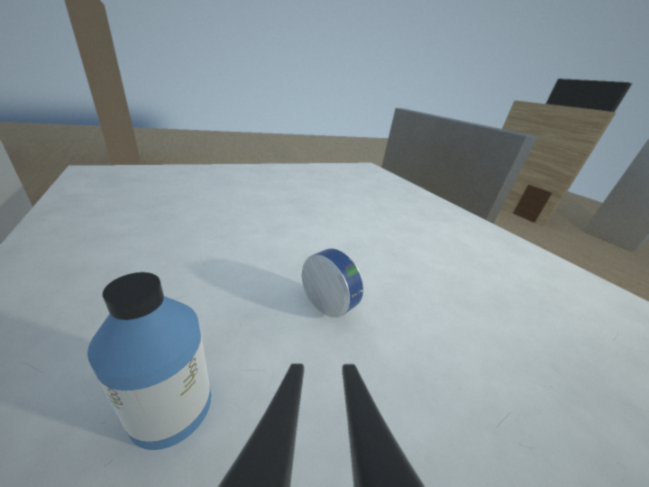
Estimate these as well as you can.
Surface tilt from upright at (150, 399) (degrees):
0°
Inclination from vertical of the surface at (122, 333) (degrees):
36°
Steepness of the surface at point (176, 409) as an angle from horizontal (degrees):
90°
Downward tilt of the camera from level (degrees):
31°
